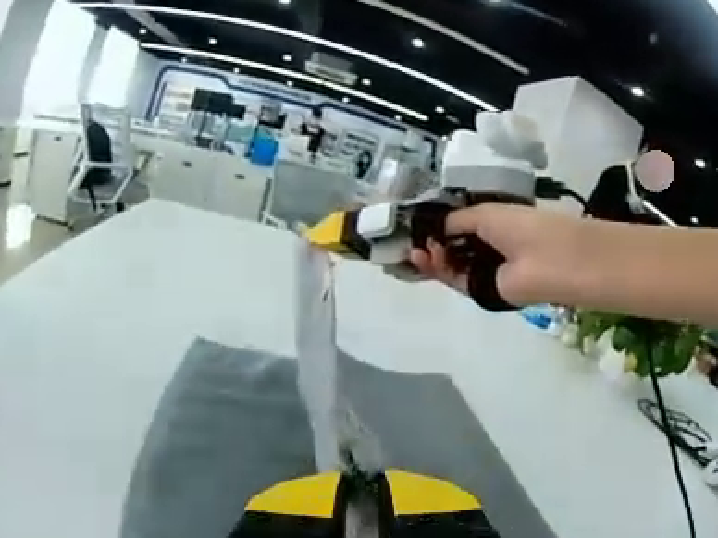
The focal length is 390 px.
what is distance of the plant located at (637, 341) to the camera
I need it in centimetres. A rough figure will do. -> Depth: 70 cm.
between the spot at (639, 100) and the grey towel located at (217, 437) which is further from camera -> That would be the spot at (639, 100).
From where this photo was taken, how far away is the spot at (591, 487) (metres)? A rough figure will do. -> It's 0.37 m away.
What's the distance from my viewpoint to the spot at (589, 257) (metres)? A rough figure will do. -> Depth: 0.19 m.
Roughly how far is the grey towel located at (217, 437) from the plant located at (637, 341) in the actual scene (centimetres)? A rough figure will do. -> roughly 84 cm
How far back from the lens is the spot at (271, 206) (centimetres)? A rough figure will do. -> Estimated at 242 cm.
